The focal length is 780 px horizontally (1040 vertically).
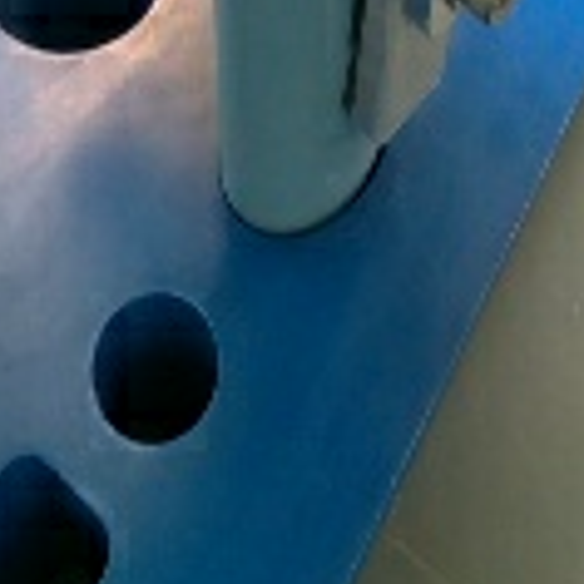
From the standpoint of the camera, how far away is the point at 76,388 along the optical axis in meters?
0.141

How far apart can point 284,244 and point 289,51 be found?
38mm

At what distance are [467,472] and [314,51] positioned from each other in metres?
0.101

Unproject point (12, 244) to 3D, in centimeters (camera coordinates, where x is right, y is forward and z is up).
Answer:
(-5.5, 15.0, 0.7)

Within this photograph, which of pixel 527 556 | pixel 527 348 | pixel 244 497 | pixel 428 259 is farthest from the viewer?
pixel 527 348

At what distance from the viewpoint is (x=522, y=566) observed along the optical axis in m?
0.187

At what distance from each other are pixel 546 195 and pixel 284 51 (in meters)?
0.130

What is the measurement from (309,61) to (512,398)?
0.106 metres

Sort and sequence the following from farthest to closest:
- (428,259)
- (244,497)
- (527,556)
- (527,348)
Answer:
(527,348)
(527,556)
(428,259)
(244,497)

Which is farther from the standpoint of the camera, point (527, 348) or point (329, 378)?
point (527, 348)

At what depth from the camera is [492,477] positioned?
0.195m

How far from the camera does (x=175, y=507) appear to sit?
13.5 cm

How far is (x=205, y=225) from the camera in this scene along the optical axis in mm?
157

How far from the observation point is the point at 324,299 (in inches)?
6.01

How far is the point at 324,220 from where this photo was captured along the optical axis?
0.520 ft

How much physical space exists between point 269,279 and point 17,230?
1.99 inches

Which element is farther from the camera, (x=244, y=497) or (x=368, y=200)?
(x=368, y=200)

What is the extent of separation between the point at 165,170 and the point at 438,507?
8.9cm

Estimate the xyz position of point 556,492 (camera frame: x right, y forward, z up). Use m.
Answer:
(0.064, 0.195, -0.036)

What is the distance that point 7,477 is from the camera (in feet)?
0.443

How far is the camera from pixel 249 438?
14.0 centimetres

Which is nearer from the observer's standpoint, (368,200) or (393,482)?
(393,482)

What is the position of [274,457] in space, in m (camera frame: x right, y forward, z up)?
(-0.003, 0.140, -0.022)
